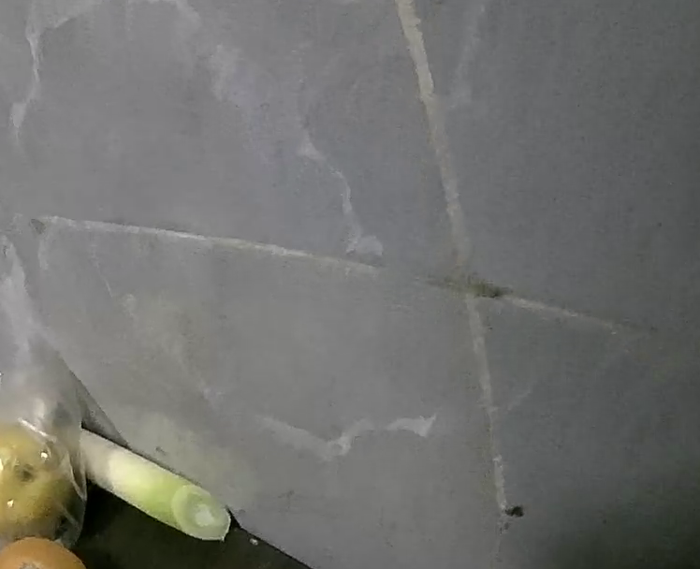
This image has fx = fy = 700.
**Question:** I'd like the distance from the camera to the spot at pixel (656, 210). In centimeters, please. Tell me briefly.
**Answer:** The depth is 7.9 centimetres.

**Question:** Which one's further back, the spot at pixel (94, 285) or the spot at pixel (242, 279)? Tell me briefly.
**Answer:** It would be the spot at pixel (94, 285).

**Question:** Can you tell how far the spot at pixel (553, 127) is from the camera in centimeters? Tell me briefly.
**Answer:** 8.2 centimetres.

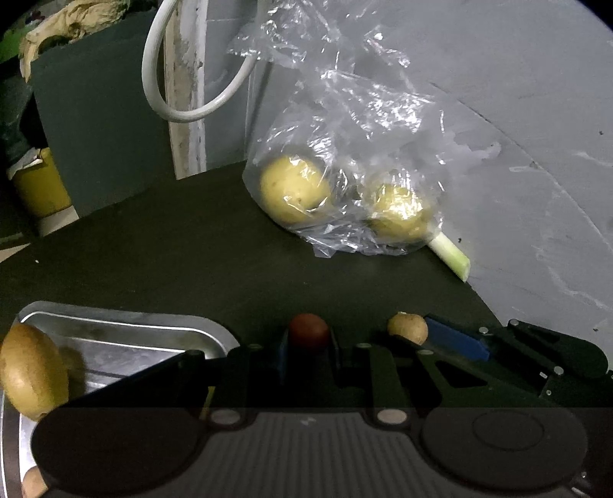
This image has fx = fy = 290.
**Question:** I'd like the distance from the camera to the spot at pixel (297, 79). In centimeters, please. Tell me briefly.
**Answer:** The depth is 19.6 centimetres.

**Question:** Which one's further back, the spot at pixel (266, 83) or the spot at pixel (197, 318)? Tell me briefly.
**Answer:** It would be the spot at pixel (266, 83).

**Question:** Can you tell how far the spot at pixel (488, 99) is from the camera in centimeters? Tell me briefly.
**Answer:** 16.9 centimetres.

